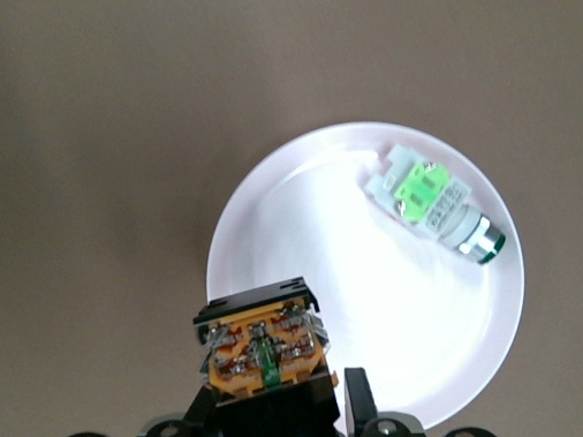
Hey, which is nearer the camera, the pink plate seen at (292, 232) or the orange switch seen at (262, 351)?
The orange switch
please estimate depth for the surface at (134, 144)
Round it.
11 inches
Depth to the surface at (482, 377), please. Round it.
10 inches
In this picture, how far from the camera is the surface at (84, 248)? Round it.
11 inches
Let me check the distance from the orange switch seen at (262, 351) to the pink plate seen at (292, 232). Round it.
6 inches
